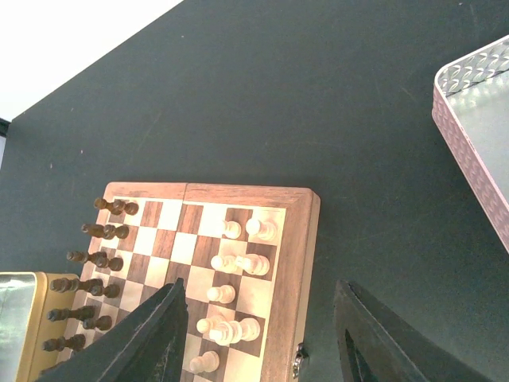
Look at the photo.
approach-axis distance from the jaw tips to the small metal clasp at (301, 361) - 90 millimetres.
approach-axis distance from the jaw tips to the board at (176, 236) - 202 millimetres.
Up/down to aim the jaws at the small metal clasp at (301, 361) (camera frame) - Down.
